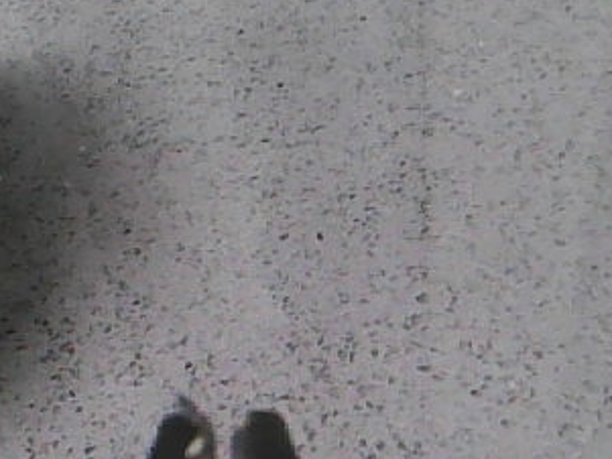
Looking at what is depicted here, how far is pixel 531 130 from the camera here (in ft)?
1.101

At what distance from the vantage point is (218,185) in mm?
331

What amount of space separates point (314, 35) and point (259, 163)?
7.3 centimetres

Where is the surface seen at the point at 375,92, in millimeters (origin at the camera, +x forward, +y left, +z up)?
(357, -24, 49)

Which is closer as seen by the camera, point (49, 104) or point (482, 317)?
point (482, 317)

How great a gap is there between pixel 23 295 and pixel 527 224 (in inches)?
6.13

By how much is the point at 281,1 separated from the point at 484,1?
0.079 metres

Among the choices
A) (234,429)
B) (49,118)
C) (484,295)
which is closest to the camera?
(234,429)

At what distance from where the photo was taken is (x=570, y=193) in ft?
1.032

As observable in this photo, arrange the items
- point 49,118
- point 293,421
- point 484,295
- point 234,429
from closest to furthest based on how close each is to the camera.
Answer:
point 234,429 < point 293,421 < point 484,295 < point 49,118

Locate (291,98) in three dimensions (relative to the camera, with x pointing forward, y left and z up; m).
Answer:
(0.358, 0.005, 0.047)

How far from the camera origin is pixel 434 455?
25.6 cm

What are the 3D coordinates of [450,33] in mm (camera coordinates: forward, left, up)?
(376, -53, 73)

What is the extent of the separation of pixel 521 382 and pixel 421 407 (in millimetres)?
27

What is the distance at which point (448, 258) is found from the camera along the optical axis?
11.82 inches

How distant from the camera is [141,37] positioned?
0.393m

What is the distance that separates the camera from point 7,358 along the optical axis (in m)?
0.287

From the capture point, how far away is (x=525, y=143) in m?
0.332

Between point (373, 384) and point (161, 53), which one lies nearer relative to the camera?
point (373, 384)

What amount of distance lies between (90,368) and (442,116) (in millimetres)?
148

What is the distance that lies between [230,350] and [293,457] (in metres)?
0.184

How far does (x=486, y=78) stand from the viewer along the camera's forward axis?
14.04 inches

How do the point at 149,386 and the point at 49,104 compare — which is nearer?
the point at 149,386
